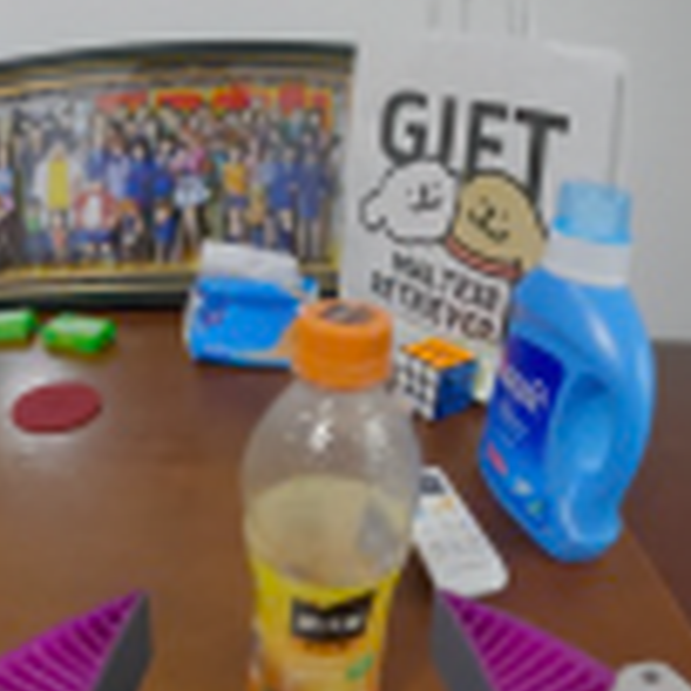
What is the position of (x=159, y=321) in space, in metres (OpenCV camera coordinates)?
(-0.237, -0.032, 0.732)

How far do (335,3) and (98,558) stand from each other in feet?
2.464

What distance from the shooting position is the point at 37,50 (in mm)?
686

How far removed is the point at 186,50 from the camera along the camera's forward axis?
2.175 ft

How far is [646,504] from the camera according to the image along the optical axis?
1.825 feet

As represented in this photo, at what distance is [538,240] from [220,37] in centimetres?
53.2

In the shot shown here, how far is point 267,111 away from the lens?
2.383 ft

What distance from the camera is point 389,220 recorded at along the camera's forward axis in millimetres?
620

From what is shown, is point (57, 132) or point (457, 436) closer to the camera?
point (457, 436)

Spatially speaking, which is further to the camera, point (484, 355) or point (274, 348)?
point (274, 348)

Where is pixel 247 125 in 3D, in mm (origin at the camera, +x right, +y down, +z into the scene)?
(-123, -287, 725)

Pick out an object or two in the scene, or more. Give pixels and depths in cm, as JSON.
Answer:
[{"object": "small bottle", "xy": [335, 531], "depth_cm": 19.0}, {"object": "blue box", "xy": [247, 301], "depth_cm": 62.3}, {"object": "white gift bag", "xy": [477, 220], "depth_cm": 53.8}, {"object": "blue detergent jug", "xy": [565, 382], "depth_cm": 36.7}]

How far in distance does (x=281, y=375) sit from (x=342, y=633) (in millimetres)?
411

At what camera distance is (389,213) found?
61.9cm

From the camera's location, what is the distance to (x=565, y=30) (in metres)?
0.782

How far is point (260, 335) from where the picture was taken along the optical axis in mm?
629

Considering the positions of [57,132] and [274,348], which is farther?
[57,132]

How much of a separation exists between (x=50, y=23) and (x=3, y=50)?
0.270ft
